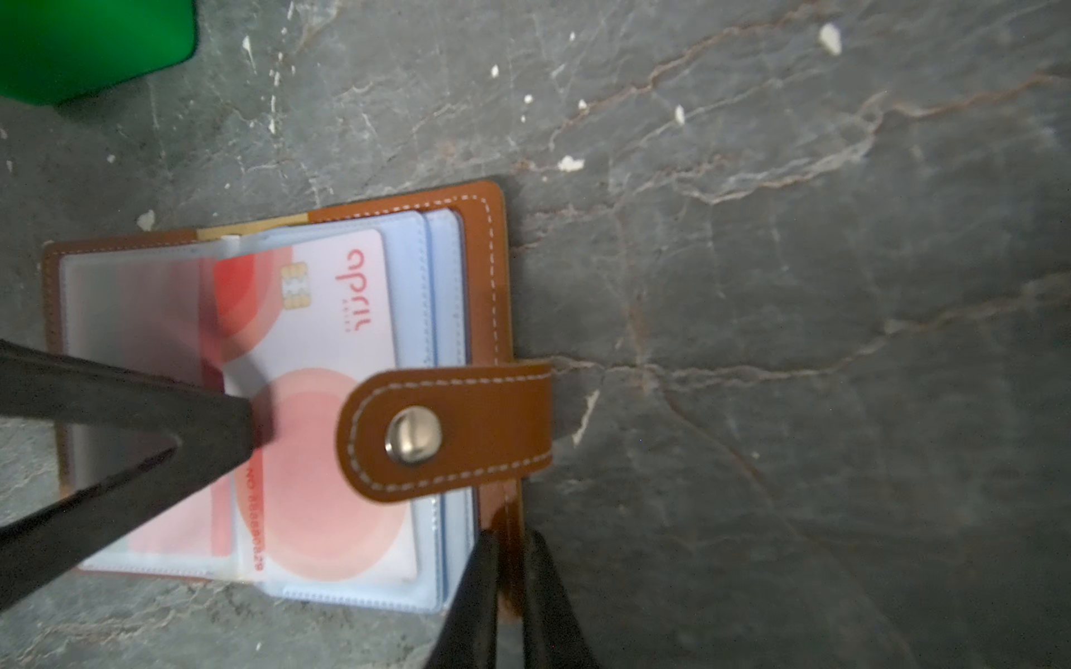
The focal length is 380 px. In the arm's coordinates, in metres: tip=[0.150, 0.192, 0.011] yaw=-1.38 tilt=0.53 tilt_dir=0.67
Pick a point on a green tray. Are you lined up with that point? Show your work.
Green tray: at (87, 46)
Going straight down, the gripper lands at: (508, 549)
Gap right in the image: about -0.125 m
Gap up in the image: about 0.132 m
Image right, in the arm's axes = (cos(yaw), sin(yaw)) = (cos(-1.38), sin(-1.38)) = (0.190, -0.982)
Image up, in the arm's axes = (-sin(yaw), cos(yaw)) = (0.982, 0.190)
Move = gap right * image right + gap up * image up = -0.125 * (0.190, -0.982) + 0.132 * (0.982, 0.190) = (0.106, 0.148) m
Goal = tip + move = (0.150, 0.192) + (0.106, 0.148) = (0.256, 0.340) m
Distance to move = sqrt(0.106^2 + 0.148^2) = 0.182 m
Lined up (within 0.02 m)? 0.182 >= 0.02, so no
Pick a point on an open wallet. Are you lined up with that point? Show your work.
Open wallet: at (487, 277)
Going straight down, the gripper lands at: (508, 549)
Gap right in the image: about -0.004 m
Gap up in the image: about 0.064 m
Image right, in the arm's axes = (cos(yaw), sin(yaw)) = (cos(-1.38), sin(-1.38)) = (0.190, -0.982)
Image up, in the arm's axes = (-sin(yaw), cos(yaw)) = (0.982, 0.190)
Move = gap right * image right + gap up * image up = -0.004 * (0.190, -0.982) + 0.064 * (0.982, 0.190) = (0.062, 0.016) m
Goal = tip + move = (0.150, 0.192) + (0.062, 0.016) = (0.212, 0.208) m
Distance to move = sqrt(0.062^2 + 0.016^2) = 0.064 m
Lined up (within 0.02 m)? 0.064 >= 0.02, so no
